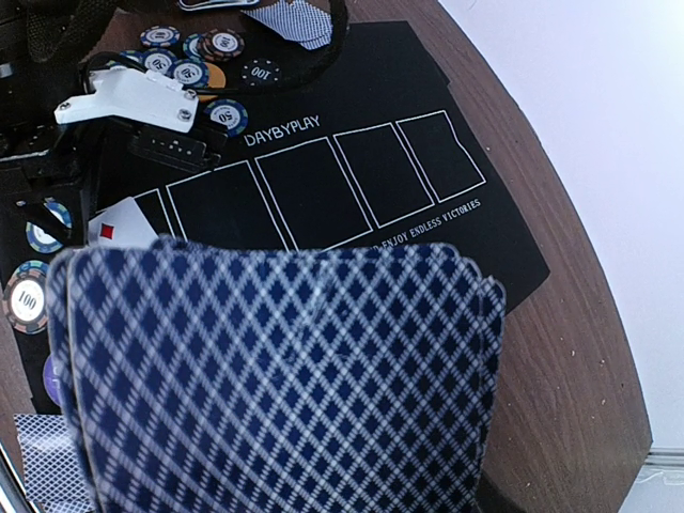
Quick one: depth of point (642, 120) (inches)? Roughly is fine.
Close to 13in.
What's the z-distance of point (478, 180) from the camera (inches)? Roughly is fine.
15in, roughly.
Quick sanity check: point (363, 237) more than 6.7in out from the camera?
yes
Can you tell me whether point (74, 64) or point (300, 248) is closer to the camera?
Point (74, 64) is closer.
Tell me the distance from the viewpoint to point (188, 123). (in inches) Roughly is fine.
It's roughly 6in from the lens.
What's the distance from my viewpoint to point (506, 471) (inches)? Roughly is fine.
It's 12in away.
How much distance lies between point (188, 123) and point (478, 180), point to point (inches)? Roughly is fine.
Looks like 12in.
